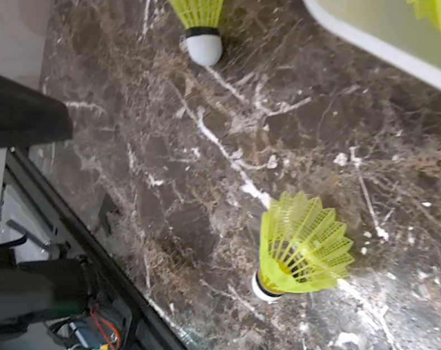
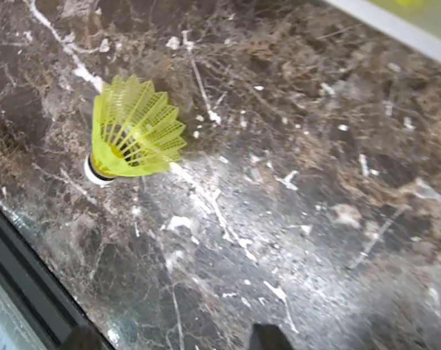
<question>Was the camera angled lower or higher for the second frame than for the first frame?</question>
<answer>lower</answer>
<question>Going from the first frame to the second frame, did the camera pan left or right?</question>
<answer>right</answer>
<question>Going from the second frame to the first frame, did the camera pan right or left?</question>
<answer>left</answer>
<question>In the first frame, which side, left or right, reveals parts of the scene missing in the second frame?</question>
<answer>left</answer>
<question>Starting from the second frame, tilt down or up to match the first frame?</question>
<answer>up</answer>
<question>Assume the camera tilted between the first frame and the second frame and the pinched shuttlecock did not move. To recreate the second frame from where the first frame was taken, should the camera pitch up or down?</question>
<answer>down</answer>
